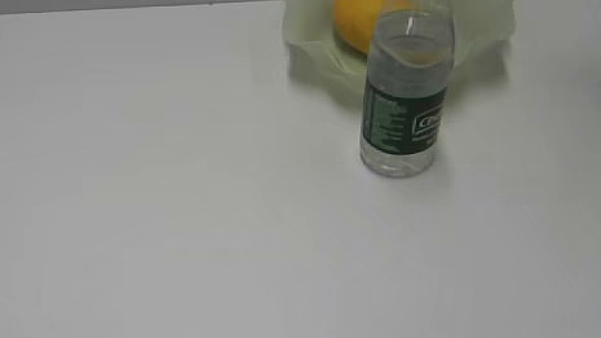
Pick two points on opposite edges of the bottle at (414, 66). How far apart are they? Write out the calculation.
Physical size ≈ 5.7 cm
Edge pixels: (367, 62), (451, 70)
Size in the image = √((451 − 367)² + (70 − 62)²) = 84 px
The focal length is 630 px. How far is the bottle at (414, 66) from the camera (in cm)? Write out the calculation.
Depth = focal length × physical size ÷ size in the image = 630 × 5.7 ÷ 84 = 42.8 cm
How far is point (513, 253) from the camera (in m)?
0.444
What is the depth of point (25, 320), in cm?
42.8
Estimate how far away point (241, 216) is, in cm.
48.2
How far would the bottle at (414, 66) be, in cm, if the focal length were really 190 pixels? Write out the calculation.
Depth = focal length × physical size ÷ size in the image = 190 × 5.7 ÷ 84 = 12.9 cm
